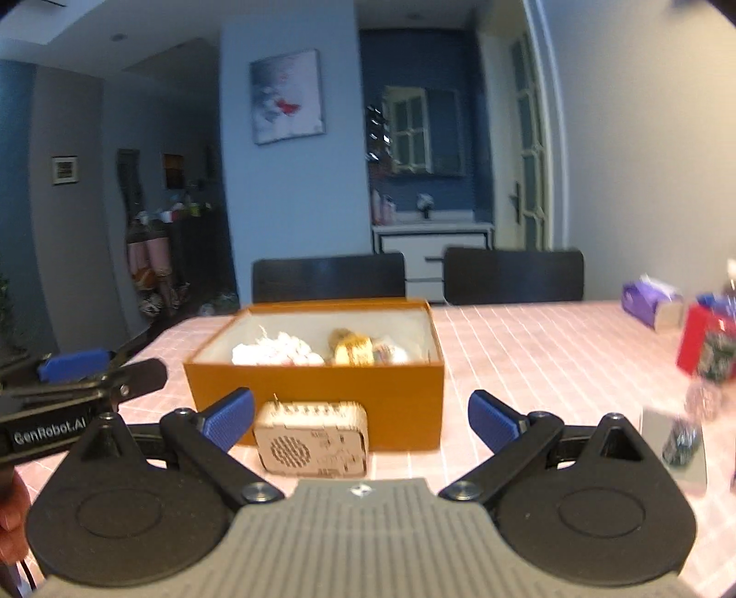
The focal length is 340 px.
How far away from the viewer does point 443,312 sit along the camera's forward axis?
78.7cm

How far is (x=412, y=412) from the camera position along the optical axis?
0.344 metres

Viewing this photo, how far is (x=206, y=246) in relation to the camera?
321.5 cm

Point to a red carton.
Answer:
(692, 340)

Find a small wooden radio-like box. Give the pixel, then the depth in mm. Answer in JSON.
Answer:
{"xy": [313, 436], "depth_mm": 314}

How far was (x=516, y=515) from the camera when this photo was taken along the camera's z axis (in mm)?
47

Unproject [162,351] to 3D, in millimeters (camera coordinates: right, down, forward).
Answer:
(-446, 86, 667)

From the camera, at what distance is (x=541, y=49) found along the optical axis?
3.155 feet

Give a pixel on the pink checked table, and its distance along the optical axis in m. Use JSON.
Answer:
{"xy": [528, 350], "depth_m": 0.578}

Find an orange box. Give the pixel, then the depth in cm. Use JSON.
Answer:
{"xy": [321, 390], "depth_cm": 34.2}

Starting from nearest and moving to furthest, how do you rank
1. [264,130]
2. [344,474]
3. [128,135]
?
[344,474] → [264,130] → [128,135]

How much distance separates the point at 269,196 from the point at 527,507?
2188 mm

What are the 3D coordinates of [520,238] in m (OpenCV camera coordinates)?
(0.950, -0.445, 1.904)

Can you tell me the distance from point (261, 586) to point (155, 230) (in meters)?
3.339

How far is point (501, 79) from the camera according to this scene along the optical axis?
1.632 meters

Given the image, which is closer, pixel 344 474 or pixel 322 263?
pixel 344 474

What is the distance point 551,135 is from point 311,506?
150.0 centimetres

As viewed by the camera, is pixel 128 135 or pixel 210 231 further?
pixel 210 231

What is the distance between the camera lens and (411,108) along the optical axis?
2323 millimetres

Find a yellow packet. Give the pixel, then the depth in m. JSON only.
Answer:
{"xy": [352, 352], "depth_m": 0.406}

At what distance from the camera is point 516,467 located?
0.203 feet

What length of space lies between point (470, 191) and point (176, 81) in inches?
119.31

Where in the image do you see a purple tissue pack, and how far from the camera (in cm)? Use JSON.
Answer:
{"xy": [651, 306], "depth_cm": 58.5}
